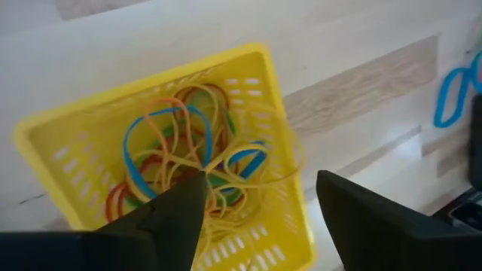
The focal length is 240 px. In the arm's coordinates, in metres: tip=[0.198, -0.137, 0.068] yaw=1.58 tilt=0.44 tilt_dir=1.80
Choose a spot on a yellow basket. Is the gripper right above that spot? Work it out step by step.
Yellow basket: at (45, 158)
Spot straight below the gripper: (229, 152)
Gap right in the picture ≈ -0.086 m
Gap up in the picture ≈ 0.014 m (measured in the arm's xy plane; from this camera angle, the point appears below the landing spot)
Picture right, in the arm's axes = (cos(yaw), sin(yaw)) = (cos(1.58), sin(1.58)) = (-0.009, 1.000)
Picture up, in the arm's axes = (-sin(yaw), cos(yaw)) = (-1.000, -0.009)
Move = gap right × picture right + gap up × picture up = -0.086 × (-0.009, 1.000) + 0.014 × (-1.000, -0.009) = (-0.013, -0.086) m
Target = tip + move = (0.198, -0.137) + (-0.013, -0.086) = (0.185, -0.223) m
Length of the move = √((-0.013)² + (-0.086)²) = 0.087 m
Lined up (within 0.02 m)? 0.087 ≥ 0.02, so no
